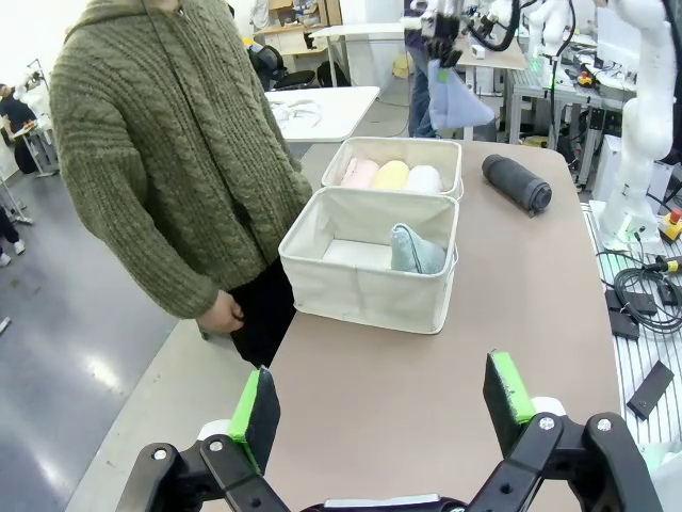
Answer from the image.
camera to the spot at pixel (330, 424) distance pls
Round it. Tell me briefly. Looks like 0.5 m.
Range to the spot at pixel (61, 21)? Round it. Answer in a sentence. It's 3.4 m away.
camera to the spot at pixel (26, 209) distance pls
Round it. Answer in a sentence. The spot at pixel (26, 209) sits about 3.4 m away.
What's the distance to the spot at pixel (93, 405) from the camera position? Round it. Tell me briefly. 1.6 m.
